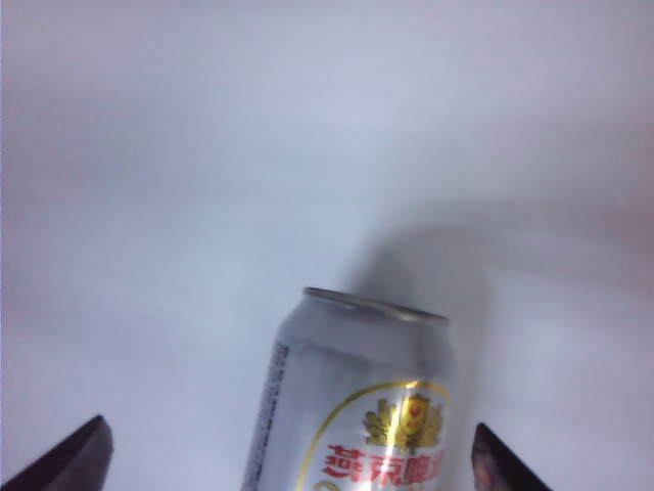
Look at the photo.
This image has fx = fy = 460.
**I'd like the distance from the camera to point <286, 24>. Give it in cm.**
Roughly 23.6 cm.

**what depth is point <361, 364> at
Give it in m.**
Roughly 0.132 m.

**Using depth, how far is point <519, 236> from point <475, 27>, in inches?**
Roughly 3.7 in.

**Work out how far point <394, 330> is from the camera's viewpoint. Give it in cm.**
Roughly 13.5 cm.

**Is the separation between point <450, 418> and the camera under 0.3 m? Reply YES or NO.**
YES.

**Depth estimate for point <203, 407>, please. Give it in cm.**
Roughly 22.7 cm.

